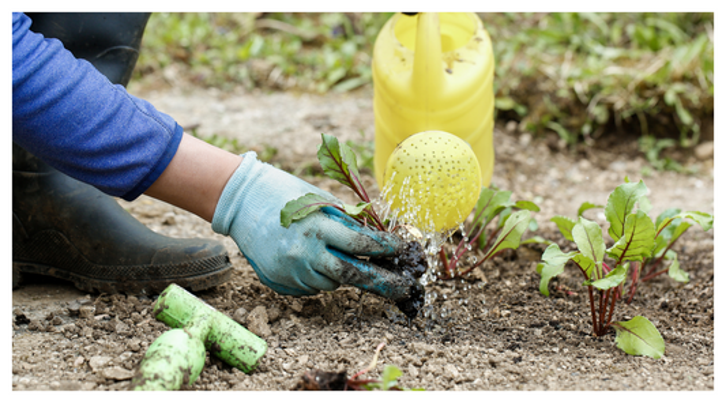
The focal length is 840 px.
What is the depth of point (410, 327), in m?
0.836
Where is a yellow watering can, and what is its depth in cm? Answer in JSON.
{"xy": [433, 83], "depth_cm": 94.3}
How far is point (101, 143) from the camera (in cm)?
75.2
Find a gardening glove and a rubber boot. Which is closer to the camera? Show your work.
Gardening glove: pixel (304, 238), depth: about 79.6 cm
Rubber boot: pixel (91, 214), depth: about 91.2 cm
Compare the depths: 79.6 < 91.2
Answer: gardening glove
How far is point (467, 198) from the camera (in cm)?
87.0
